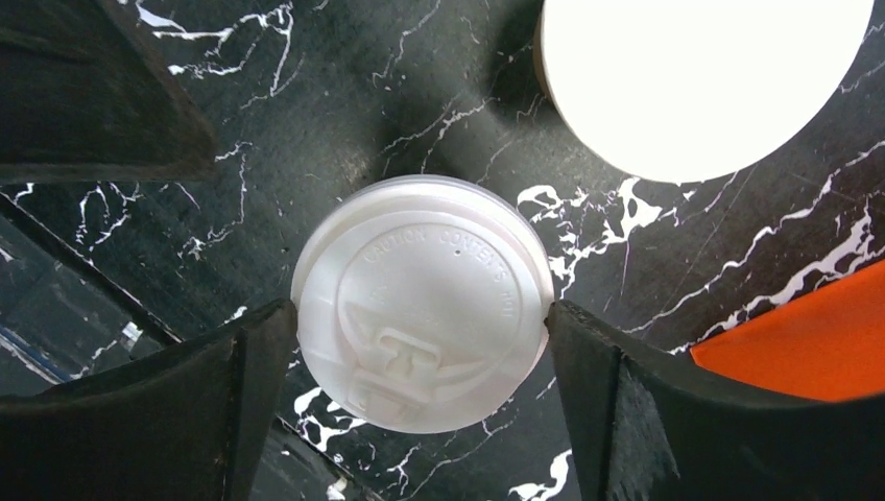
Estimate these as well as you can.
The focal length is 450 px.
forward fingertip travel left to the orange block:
2.0 centimeters
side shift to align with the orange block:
right by 18.6 centimeters
